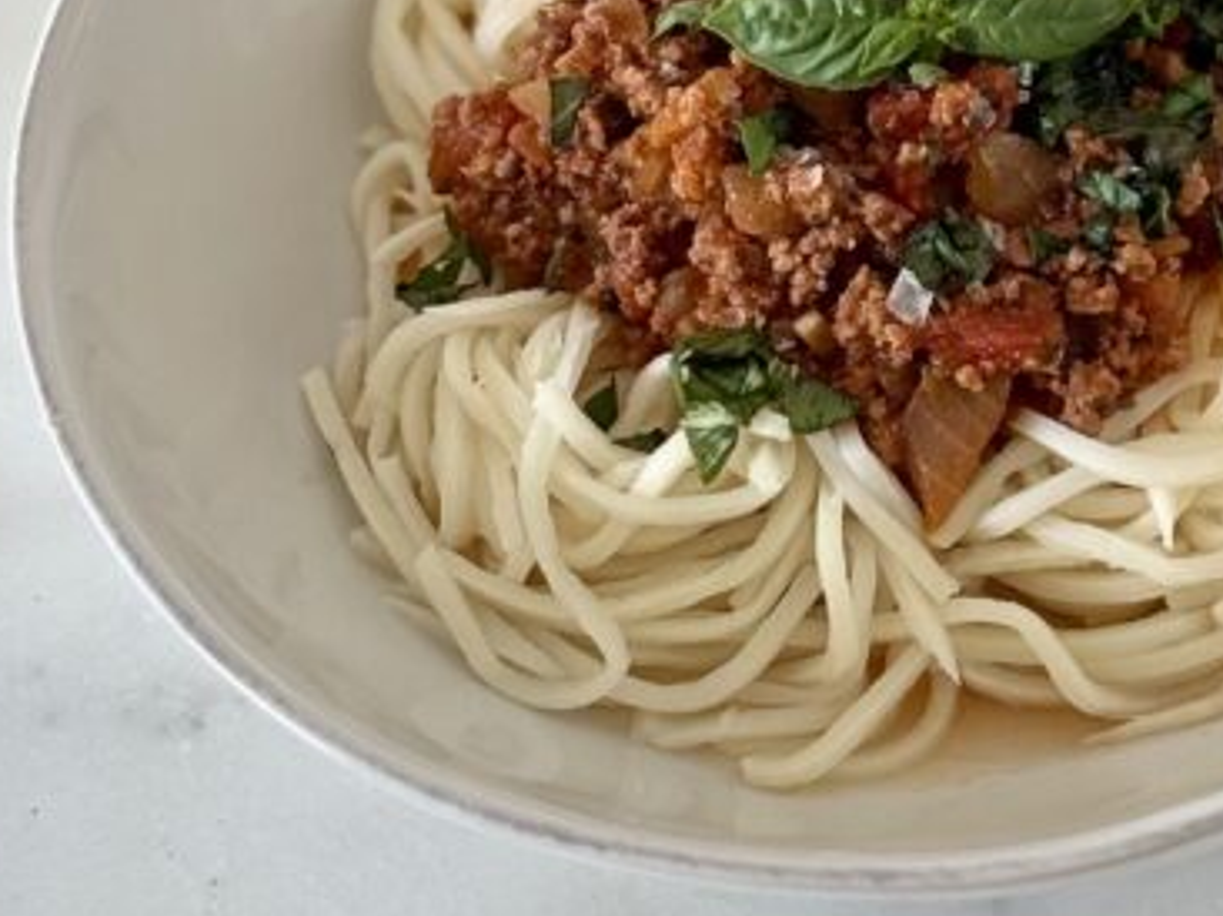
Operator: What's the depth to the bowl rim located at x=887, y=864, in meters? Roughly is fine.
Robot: It's roughly 0.67 meters from the lens.
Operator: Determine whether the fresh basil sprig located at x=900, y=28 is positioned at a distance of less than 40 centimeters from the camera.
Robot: nope
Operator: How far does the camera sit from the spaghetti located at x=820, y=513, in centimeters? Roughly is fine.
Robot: About 74 centimeters from the camera.
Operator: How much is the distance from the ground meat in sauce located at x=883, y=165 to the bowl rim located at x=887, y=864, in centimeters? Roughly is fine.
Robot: Roughly 10 centimeters.
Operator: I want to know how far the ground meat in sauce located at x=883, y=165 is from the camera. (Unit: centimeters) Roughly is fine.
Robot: About 74 centimeters.
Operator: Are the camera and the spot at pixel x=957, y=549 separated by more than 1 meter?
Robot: nope
